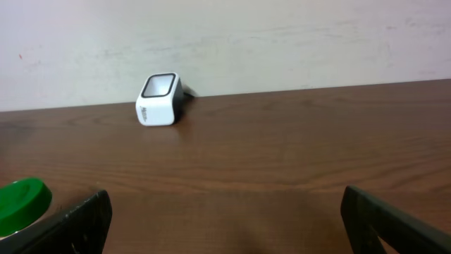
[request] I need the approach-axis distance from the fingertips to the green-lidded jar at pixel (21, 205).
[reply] Roughly 11.1 cm.
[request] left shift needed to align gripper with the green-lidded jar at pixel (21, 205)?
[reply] Yes.
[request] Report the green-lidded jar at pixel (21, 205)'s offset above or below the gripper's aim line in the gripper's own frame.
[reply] 10.6 cm down.
